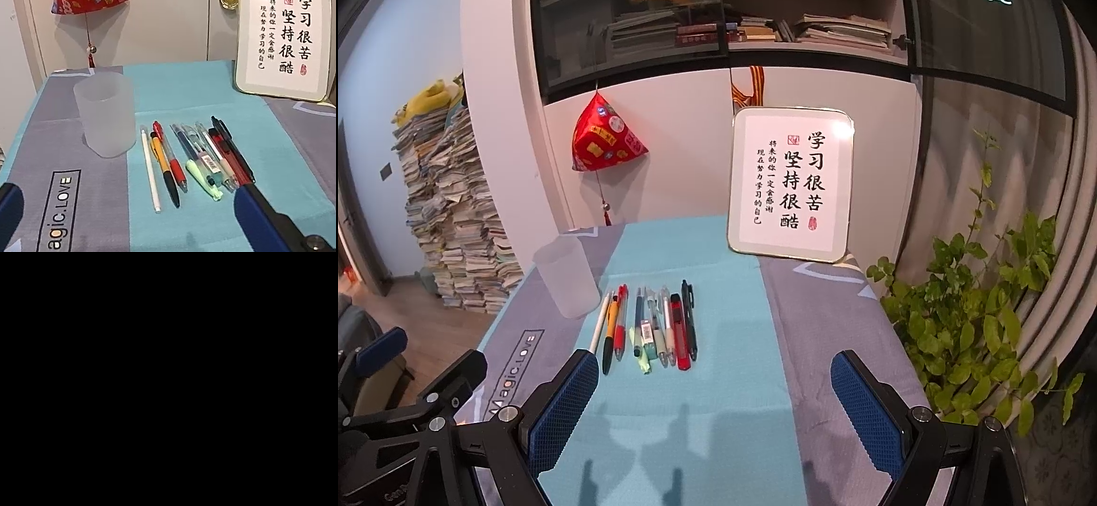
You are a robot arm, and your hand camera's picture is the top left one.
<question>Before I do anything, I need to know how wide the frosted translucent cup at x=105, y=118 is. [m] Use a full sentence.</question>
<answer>The true width of the frosted translucent cup at x=105, y=118 is 0.071 meters.</answer>
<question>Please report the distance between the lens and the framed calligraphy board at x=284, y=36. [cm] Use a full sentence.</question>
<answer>The estimated depth of the framed calligraphy board at x=284, y=36 from the camera is 43.2 centimeters.</answer>
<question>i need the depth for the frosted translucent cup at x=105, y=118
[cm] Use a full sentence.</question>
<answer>In this image, the depth of the frosted translucent cup at x=105, y=118 is roughly 33.2 centimeters.</answer>
